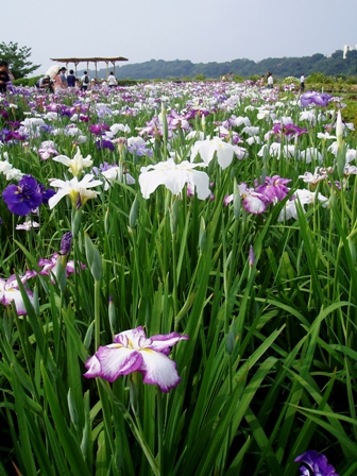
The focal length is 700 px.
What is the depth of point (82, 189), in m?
1.496
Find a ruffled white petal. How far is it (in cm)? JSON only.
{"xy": [158, 370], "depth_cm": 101.2}
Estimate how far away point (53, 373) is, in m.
1.310
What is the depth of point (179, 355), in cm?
135.2
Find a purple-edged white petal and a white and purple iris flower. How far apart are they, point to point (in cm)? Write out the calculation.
Purple-edged white petal: at (115, 362), depth ≈ 102.2 cm
White and purple iris flower: at (137, 358), depth ≈ 102.7 cm
Offset across the image ≈ 3.3 cm
Depth offset = 102.7 − 102.2 = 0.5 cm
Straight-line distance = √(offset across the image² + depth offset²) = √(3.3² + 0.5²) = 3.3 cm
